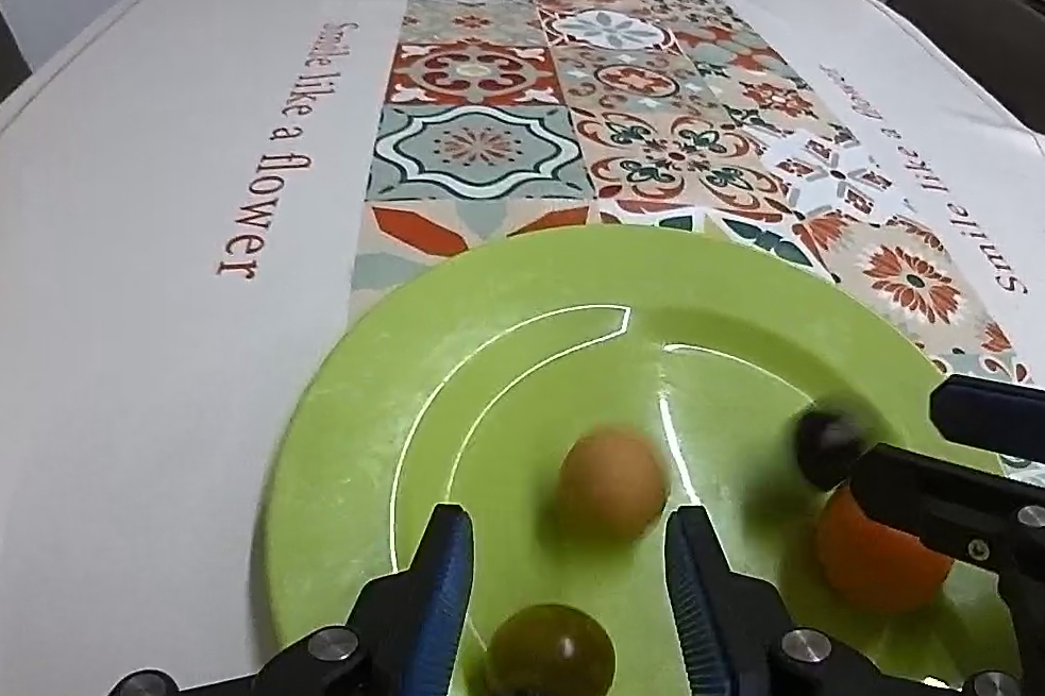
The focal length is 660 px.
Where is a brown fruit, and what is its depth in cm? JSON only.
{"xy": [611, 487], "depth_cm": 15.9}
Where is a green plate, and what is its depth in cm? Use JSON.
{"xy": [471, 359], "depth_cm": 19.4}
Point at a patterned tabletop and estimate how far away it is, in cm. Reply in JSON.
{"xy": [78, 232], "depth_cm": 22.9}
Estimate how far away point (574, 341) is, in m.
0.210
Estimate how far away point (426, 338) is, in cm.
19.1
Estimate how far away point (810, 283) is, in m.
0.231
